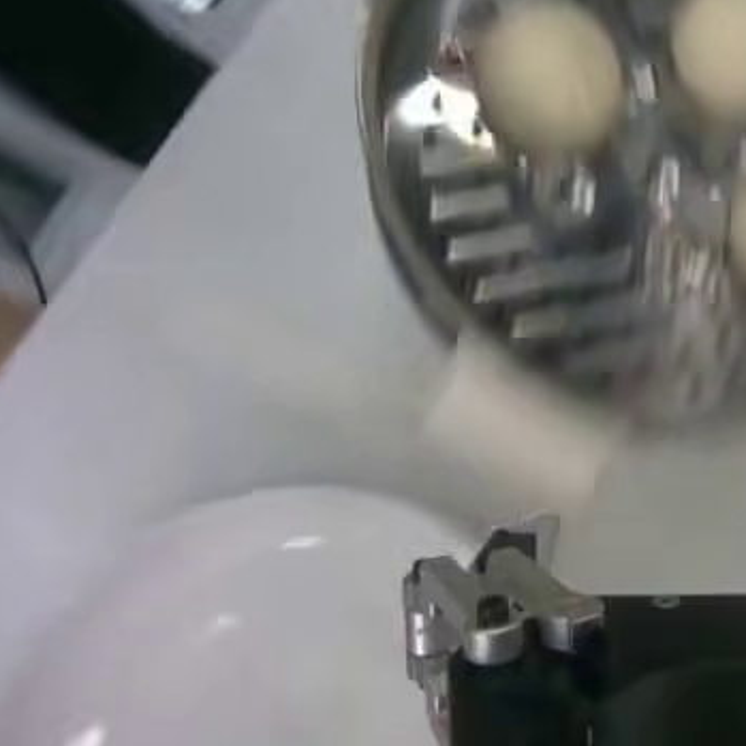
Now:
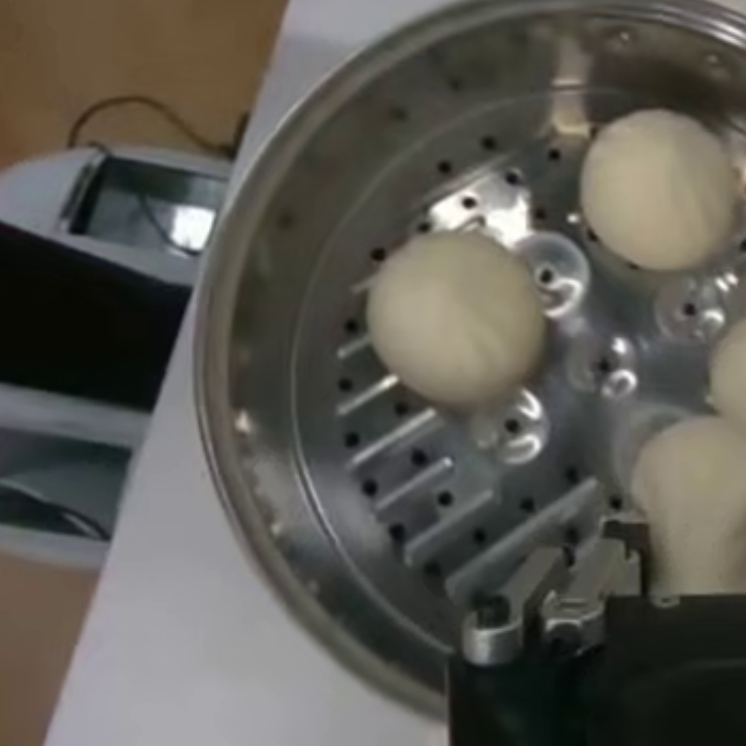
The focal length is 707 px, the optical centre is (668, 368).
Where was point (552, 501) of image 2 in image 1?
[582, 256]
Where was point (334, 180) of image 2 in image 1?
out of view
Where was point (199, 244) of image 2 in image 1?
[197, 8]
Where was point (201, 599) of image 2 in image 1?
[196, 282]
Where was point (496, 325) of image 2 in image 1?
[590, 88]
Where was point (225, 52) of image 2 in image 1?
out of view
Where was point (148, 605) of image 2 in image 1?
[143, 271]
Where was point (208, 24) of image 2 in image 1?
out of view
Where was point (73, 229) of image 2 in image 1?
out of view
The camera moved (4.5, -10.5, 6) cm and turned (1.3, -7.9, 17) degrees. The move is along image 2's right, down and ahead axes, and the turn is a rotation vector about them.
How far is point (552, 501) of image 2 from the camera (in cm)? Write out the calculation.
Same point in image 1: (582, 256)
Lens distortion: small
Corrected for the turn = (582, 256) rotated by (-1.3, 7.9, -17) degrees = (652, 289)
Disparity in y = 289 − 501 = -212 px
Pixels from centre = 289 − 368 = -79 px
Depth = (focal length × move down − pixels from centre × move ahead) / disparity = (707 × (-10.5) − (-79) × 6) / (-212) = (-7423.5 − (-474)) / (-212) = -6949.5 / (-212) = 32.8 cm
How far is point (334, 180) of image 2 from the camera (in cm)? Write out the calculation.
Same point in image 1: out of view, so can't triangulate
Estimated depth ≈ 31.3 cm
